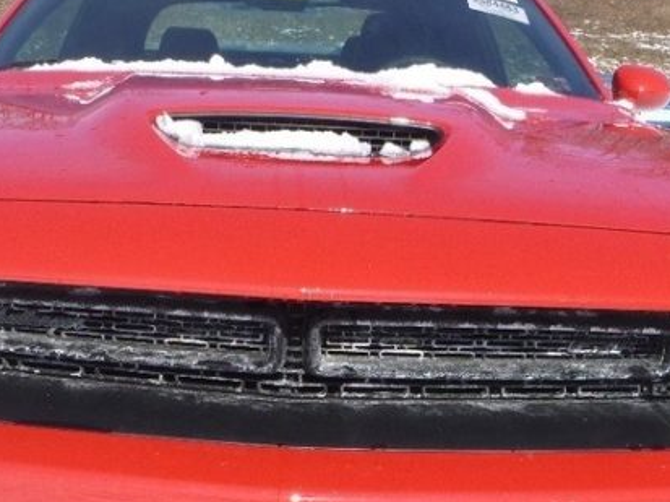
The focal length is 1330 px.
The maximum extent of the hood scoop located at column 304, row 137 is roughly 0.42 m.
